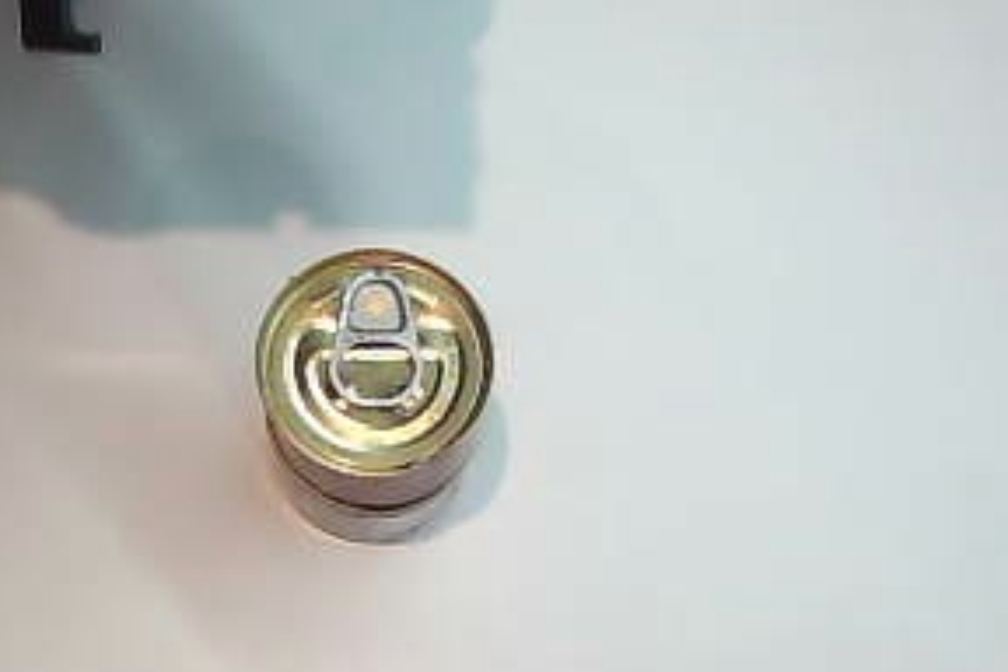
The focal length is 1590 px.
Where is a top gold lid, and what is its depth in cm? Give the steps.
Pixel: (376, 355)
Opposite edges: (263, 413), (494, 355)
Apparent size = √((494 - 263)² + (413 - 355)²) = 238 px
Physical size ≈ 5.4 cm
Distance = focal length · physical size / apparent size = 1590 · 5.4 / 238 = 36.1 cm
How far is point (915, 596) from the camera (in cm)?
41.9
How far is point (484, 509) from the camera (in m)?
0.42
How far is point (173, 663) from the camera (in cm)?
41.0
